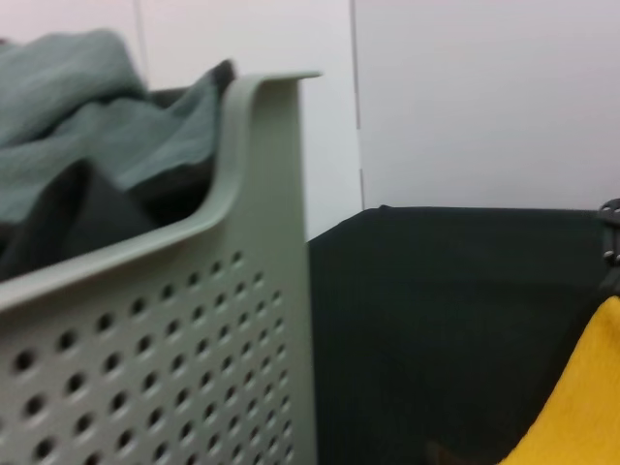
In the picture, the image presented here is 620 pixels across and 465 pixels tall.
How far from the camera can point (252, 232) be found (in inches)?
7.38

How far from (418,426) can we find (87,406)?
0.238 metres

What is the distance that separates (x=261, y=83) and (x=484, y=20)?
0.627 metres

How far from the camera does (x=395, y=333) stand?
0.441 meters

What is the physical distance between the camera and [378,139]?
79.3 centimetres

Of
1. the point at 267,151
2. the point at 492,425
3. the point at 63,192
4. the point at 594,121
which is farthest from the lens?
the point at 594,121

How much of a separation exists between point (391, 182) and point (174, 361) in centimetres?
66.4

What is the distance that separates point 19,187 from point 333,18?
1.980 ft

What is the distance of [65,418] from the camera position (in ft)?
0.432

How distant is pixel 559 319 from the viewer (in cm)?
44.1

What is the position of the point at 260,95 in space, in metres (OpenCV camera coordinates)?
(-0.013, -0.043, 0.181)

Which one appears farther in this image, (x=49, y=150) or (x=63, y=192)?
(x=49, y=150)

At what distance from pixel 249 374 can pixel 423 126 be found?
0.629m

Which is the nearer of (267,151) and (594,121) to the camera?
(267,151)

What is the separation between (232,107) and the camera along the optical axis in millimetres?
167

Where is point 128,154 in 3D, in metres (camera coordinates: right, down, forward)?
(-0.063, -0.029, 0.212)

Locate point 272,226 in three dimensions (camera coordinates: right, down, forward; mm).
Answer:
(-10, -3, 199)

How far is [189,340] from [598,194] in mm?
675

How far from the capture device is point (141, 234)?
148mm

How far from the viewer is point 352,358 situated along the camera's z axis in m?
0.412

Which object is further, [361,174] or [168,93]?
[361,174]

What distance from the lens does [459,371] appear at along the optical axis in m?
0.385

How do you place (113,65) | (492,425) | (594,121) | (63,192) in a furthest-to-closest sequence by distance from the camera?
1. (594,121)
2. (492,425)
3. (113,65)
4. (63,192)
